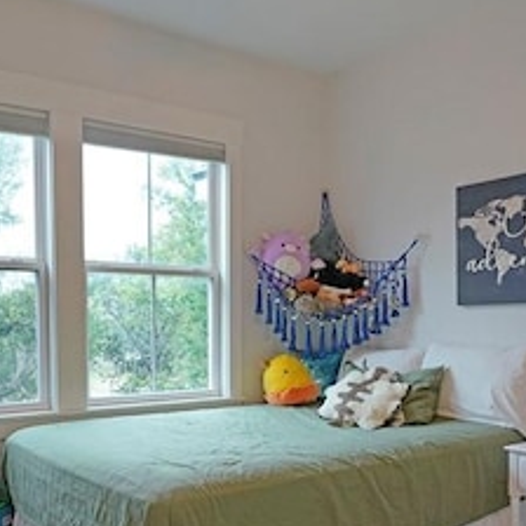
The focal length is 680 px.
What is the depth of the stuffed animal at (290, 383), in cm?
383.8
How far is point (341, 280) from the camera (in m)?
3.967
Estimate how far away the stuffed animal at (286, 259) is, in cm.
394.2
